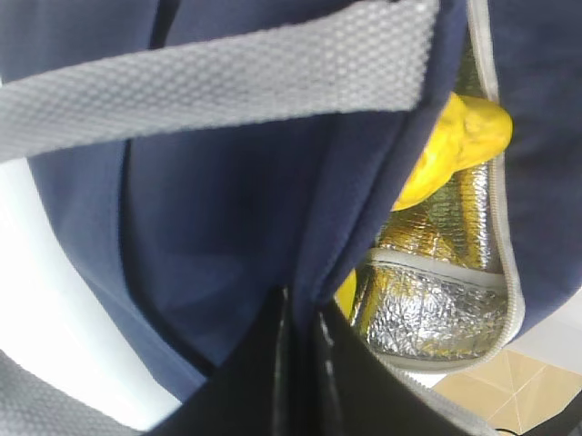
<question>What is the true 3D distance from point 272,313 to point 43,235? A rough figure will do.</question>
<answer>Looks like 19 centimeters.</answer>
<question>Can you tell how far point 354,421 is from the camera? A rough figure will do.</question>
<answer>Close to 6 centimeters.</answer>
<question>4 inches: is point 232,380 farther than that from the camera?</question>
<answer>no</answer>
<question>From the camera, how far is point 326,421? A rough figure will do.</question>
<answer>About 7 centimeters.</answer>
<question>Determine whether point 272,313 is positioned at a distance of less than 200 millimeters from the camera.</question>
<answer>yes</answer>
